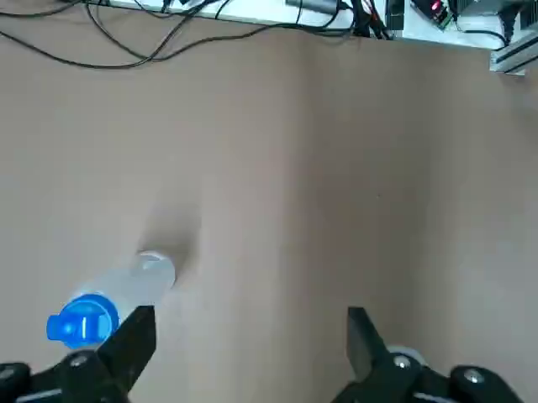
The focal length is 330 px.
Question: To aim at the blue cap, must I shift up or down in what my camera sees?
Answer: down

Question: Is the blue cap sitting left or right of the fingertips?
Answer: left

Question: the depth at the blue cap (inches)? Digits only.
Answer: 14

